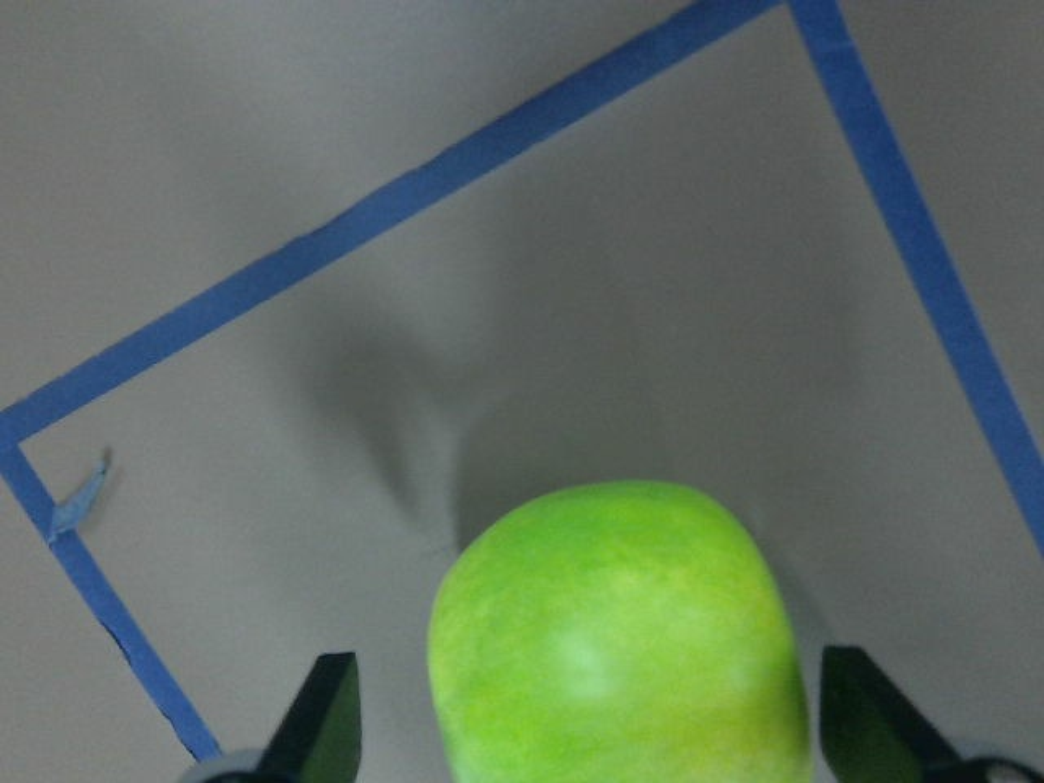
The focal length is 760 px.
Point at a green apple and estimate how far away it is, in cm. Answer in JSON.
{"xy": [610, 637], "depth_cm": 14.8}
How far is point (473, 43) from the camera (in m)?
0.177
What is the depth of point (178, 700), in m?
0.221
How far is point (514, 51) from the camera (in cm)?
17.7
